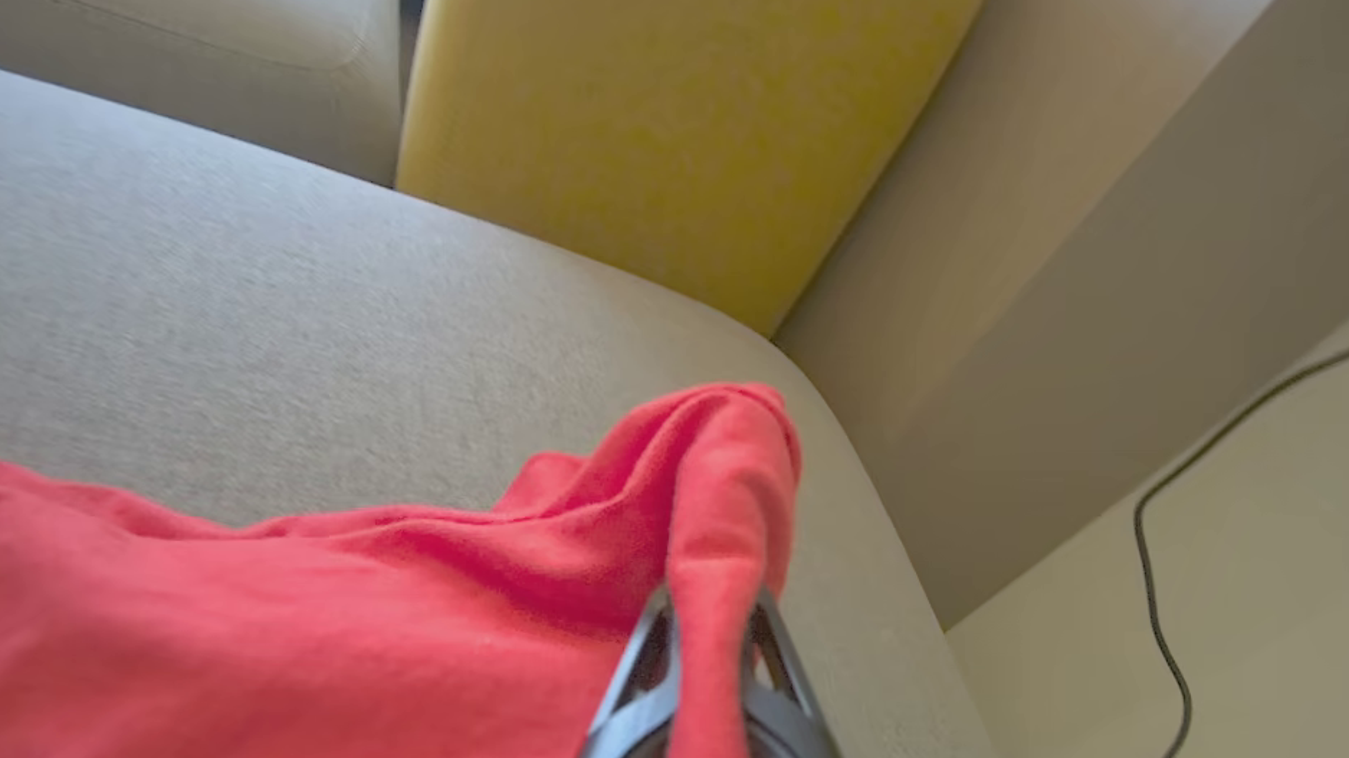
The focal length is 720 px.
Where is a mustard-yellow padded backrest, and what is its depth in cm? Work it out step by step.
Position in the image: (662, 110)
Opposite edges: (401, 148), (895, 148)
Size in pixels = 895 - 401 = 494 px
Real size ≈ 32.2 cm
Distance from the camera = focal length · real size / size in pixels = 720 · 32.2 / 494 = 46.9 cm
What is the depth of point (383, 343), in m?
0.272
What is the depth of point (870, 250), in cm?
48.4
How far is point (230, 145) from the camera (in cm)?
31.8
